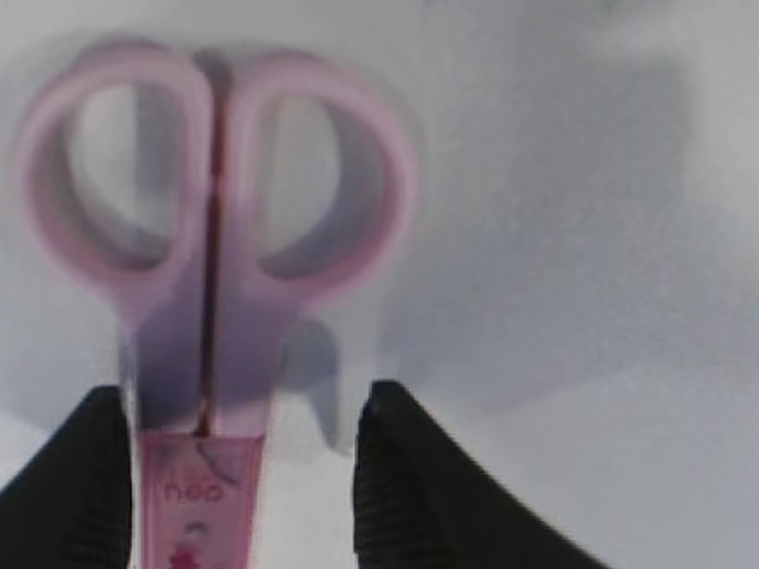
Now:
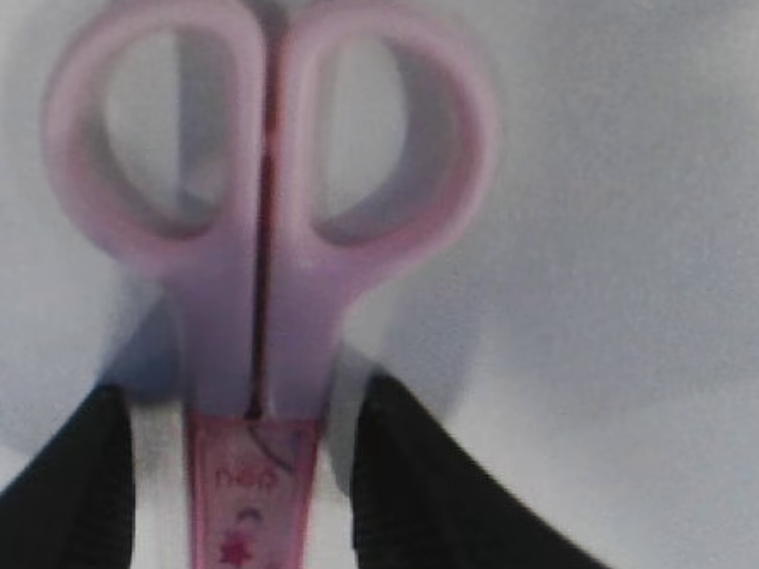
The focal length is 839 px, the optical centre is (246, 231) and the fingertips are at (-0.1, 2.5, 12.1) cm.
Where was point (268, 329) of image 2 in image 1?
[215, 354]
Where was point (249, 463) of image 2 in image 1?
[196, 478]
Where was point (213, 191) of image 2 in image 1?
[165, 228]
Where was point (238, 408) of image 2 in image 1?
[188, 426]
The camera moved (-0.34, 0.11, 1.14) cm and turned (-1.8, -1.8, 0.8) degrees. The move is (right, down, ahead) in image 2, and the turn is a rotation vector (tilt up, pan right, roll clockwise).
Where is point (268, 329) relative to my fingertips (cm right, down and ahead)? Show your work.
Same point in image 1: (215, 354)
Lens distortion: small
With the camera's turn undone = (215, 354) rotated by (1.8, 1.8, -0.8) degrees = (243, 327)
Shift in x = 243 - 268 = -25 px
Pixels from centre = 243 - 246 = -3 px
Depth = (focal length * move right - pixels from centre * move ahead) / shift = (839 * (-0.34) - (-3) * 1.14) / (-25) = (-285.26 - (-3.42)) / (-25) = -281.84 / (-25) = 11.3 cm
Right of the camera = (x - centre x) * depth / focal length = (268 - 246) * 11.3 / 839 = 0.3 cm
Down from the camera = (y - centre y) * depth / focal length = (329 - 231) * 11.3 / 839 = 1.3 cm
Offset = (right, down, depth) - fingertips = (0.3, 1.3, 11.3) - (-0.1, 2.5, 12.1) = (0.4, -1.2, -0.8) cm
Would the fingertips close on that exact spot? maybe
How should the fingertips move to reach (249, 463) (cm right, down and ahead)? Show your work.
Same point in image 1: (196, 478)
Lens distortion: small
With the camera's turn undone = (196, 478) rotated by (1.8, 1.8, -0.8) degrees = (226, 450)
Shift in x = 226 - 249 = -23 px
Pixels from centre = 226 - 246 = -20 px
Depth = (focal length * move right - pixels from centre * move ahead) / shift = (839 * (-0.34) - (-20) * 1.14) / (-23) = (-285.26 - (-22.8)) / (-23) = -262.46 / (-23) = 11.4 cm
Right of the camera = (x - centre x) * depth / focal length = (249 - 246) * 11.4 / 839 = 0.0 cm
Down from the camera = (y - centre y) * depth / focal length = (463 - 231) * 11.4 / 839 = 3.2 cm
Offset = (right, down, depth) - fingertips = (0.0, 3.2, 11.4) - (-0.1, 2.5, 12.1) = (0.1, 0.7, -0.7) cm
Would the fingertips close on that exact spot? yes
